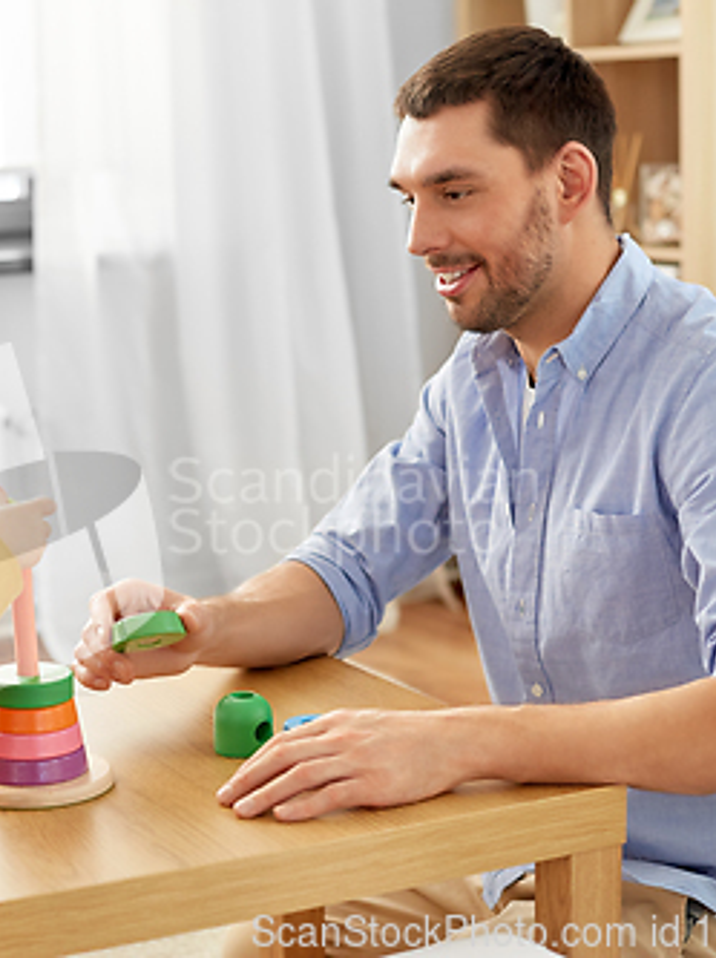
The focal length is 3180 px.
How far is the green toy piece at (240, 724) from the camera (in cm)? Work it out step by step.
Endpoints: (242, 690), (242, 759)
Physical size ≈ 5.3 cm
Size in pixels = 759 − 690 = 69 px
Distance from the camera = focal length × physical size ÷ size in pixels = 3180 × 5.3 ÷ 69 = 244.3 cm
